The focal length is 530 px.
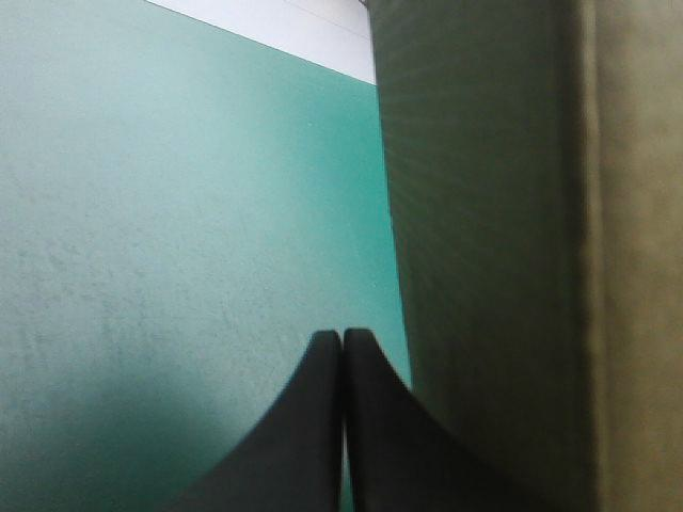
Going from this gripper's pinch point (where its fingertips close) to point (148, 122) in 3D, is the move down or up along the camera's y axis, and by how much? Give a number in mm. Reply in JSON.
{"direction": "up", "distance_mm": 131}

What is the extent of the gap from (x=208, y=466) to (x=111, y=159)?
0.249 m

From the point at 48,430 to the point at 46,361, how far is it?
4.1 centimetres

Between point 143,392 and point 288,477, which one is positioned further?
point 143,392

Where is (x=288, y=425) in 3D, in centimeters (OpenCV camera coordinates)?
(-0.7, 2.9, 7.9)

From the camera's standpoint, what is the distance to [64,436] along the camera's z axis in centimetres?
30.4

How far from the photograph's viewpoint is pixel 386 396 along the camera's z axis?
0.086 meters

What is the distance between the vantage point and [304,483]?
0.208 ft

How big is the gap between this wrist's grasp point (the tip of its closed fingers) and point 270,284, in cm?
35.9

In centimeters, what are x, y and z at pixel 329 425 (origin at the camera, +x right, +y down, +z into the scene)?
(-0.1, 3.0, 8.0)

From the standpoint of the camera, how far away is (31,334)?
32.0cm

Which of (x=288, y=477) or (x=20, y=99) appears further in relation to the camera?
(x=20, y=99)

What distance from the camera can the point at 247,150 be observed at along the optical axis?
0.565 metres

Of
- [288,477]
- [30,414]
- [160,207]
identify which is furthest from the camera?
[160,207]

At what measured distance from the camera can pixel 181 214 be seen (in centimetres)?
45.1

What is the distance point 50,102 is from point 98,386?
0.768 feet

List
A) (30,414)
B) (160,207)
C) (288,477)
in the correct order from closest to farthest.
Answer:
(288,477) → (30,414) → (160,207)

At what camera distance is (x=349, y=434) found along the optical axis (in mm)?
102

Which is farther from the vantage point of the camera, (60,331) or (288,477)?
(60,331)

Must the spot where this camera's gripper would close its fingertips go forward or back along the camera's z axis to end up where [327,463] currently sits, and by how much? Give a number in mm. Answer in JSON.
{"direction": "back", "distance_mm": 51}

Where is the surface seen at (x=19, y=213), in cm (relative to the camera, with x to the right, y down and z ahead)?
(-21.1, -1.1, 35.4)

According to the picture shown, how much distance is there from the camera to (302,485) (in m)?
0.063

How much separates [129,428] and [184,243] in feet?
0.501

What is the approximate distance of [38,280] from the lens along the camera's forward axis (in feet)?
1.110

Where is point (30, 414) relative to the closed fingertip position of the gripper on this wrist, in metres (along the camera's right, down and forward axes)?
(-0.174, 0.072, 0.180)

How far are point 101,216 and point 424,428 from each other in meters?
0.372
